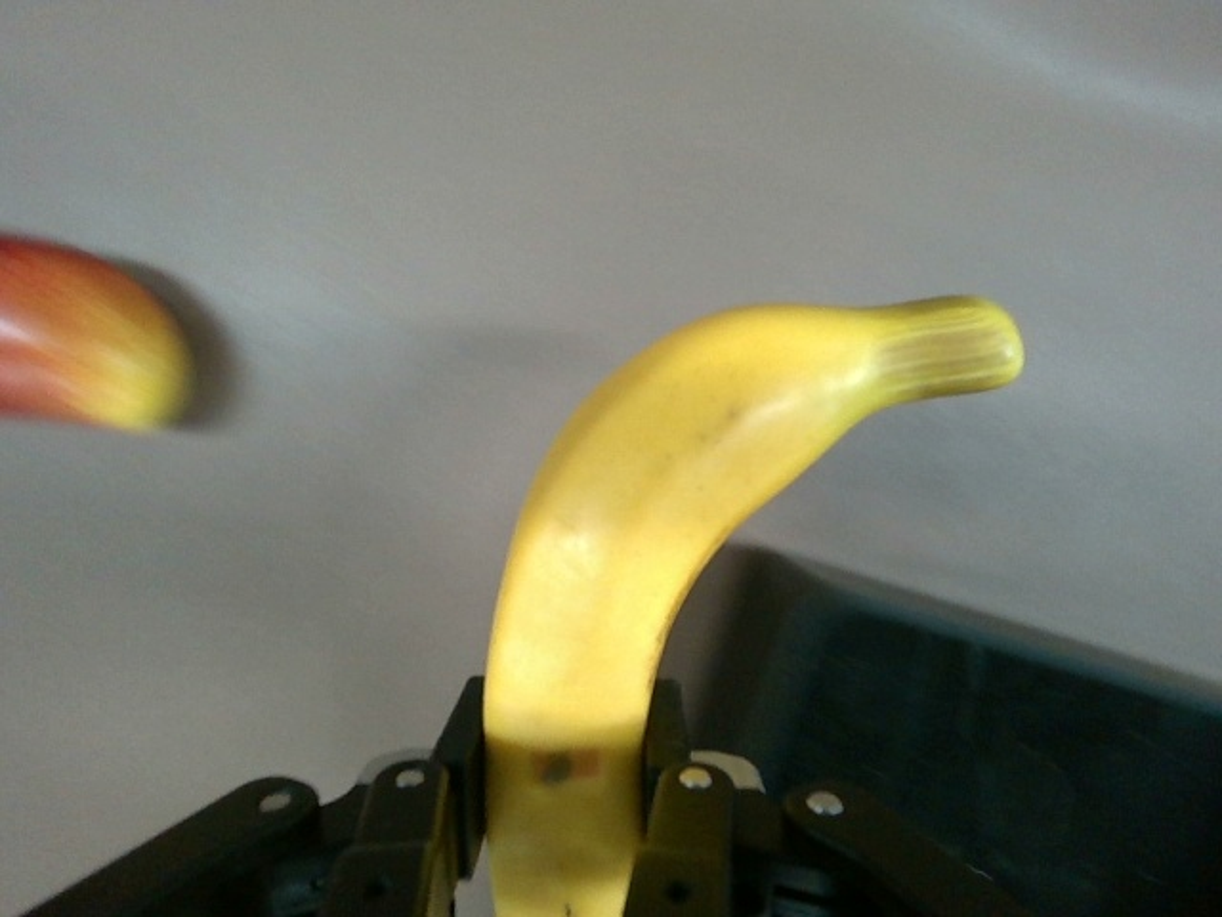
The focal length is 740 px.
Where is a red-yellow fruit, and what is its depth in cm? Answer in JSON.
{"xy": [75, 358], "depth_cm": 24.4}
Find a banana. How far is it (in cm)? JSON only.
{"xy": [667, 497], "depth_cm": 12.1}
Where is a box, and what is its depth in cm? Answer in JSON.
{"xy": [953, 747], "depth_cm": 32.5}
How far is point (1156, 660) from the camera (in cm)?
32.6
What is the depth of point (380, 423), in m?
0.30
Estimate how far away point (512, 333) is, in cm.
29.4
